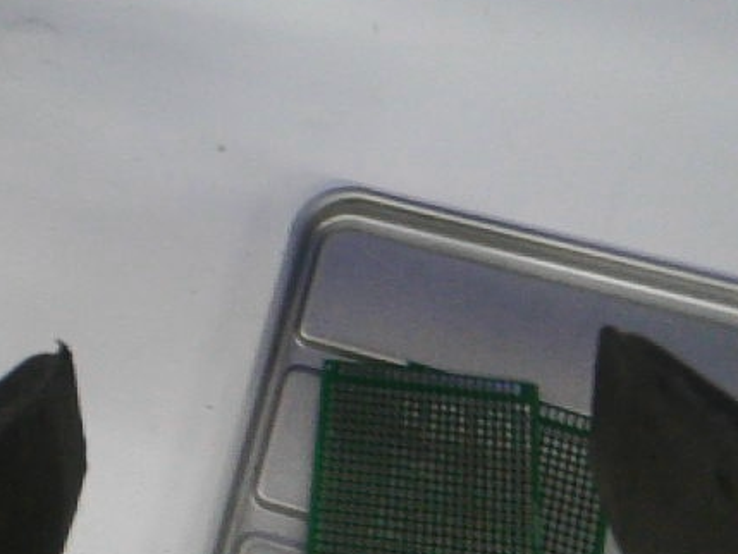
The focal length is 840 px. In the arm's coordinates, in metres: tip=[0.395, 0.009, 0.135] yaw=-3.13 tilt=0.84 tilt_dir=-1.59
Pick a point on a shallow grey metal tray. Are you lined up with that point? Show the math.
Shallow grey metal tray: at (396, 281)
Where the gripper would land if lowered straight down: (331, 510)
Error right in the image ≈ 0.022 m
Error up in the image ≈ 0.063 m
Image right, in the arm's axes = (cos(yaw), sin(yaw)) = (cos(-3.13), sin(-3.13)) = (-1.000, -0.012)
Image up, in the arm's axes = (-sin(yaw), cos(yaw)) = (0.012, -1.000)
Move = error right × image right + error up × image up = 0.022 × (-1.000, -0.012) + 0.063 × (0.012, -1.000) = (-0.021, -0.063) m
Goal = tip + move = (0.395, 0.009) + (-0.021, -0.063) = (0.374, -0.054) m
Length of the move = √((-0.021)² + (-0.063)²) = 0.066 m
Lined up (within 0.02 m)? 0.066 ≥ 0.02, so no
